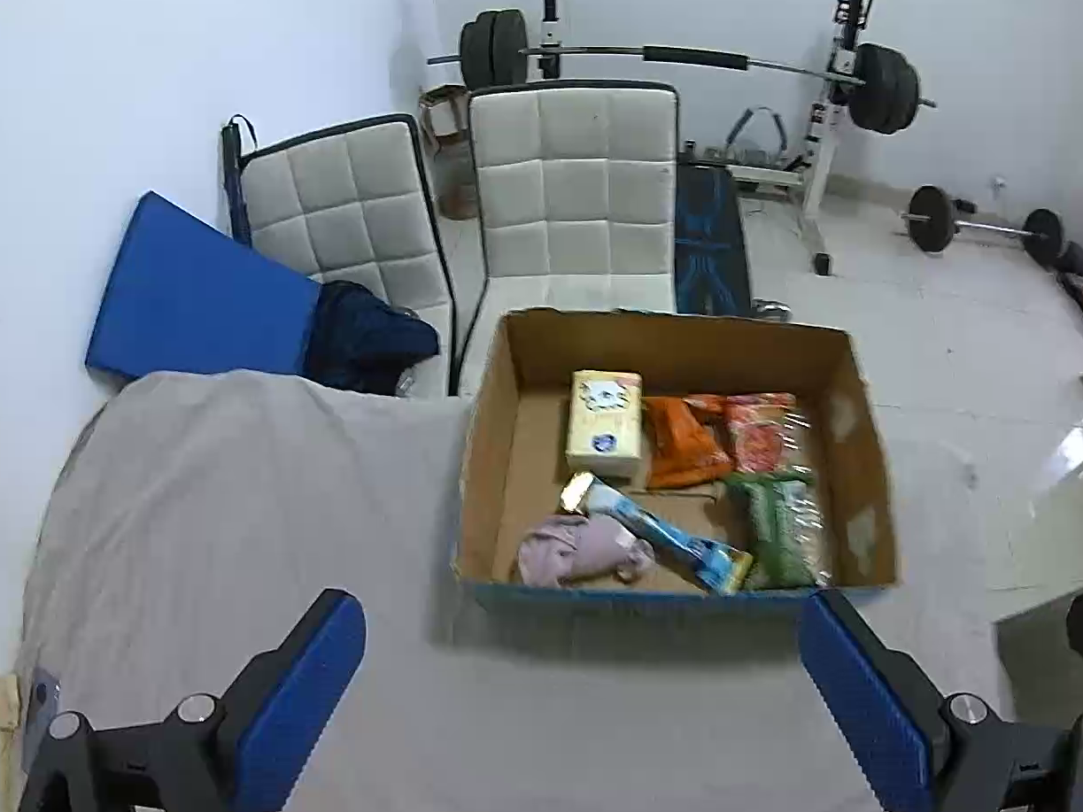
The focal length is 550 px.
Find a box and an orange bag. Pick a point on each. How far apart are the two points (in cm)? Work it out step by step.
Box: pixel (601, 443), depth ~ 48.1 cm
Orange bag: pixel (690, 454), depth ~ 48.9 cm
Offset in the image plane ~ 8.2 cm
Depth offset = 48.9 - 48.1 = 0.8 cm
Distance = sqrt(offset in the image plane**2 + depth offset**2) = sqrt(8.2**2 + 0.8**2) = 8.2 cm
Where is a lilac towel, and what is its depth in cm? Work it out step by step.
Location: (567, 546)
Edge pixels: (517, 552), (650, 546)
Apparent size = sqrt((650 - 517)**2 + (552 - 546)**2) = 133 px
Physical size ~ 11.0 cm
Depth = focal length * physical size / apparent size = 550 * 11.0 / 133 = 45.5 cm
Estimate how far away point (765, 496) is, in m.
0.435
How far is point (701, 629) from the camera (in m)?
0.432
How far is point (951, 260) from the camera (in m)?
1.832
